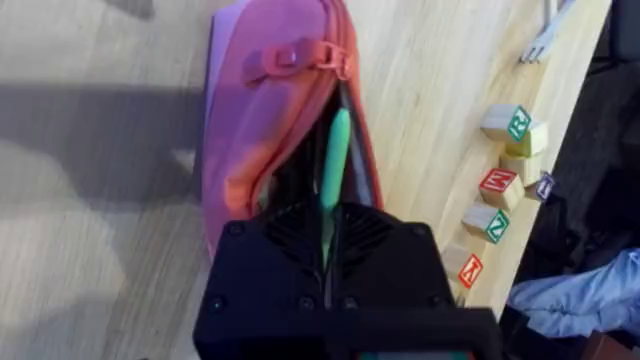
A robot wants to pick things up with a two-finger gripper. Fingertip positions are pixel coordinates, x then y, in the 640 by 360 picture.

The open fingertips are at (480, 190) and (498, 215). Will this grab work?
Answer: No

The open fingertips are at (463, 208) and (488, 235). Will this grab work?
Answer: Yes

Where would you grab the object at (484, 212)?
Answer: [[460, 207], [485, 243]]

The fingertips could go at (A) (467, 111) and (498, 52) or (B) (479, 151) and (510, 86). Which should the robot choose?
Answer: B

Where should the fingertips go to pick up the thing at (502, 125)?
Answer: [[487, 144], [508, 100]]

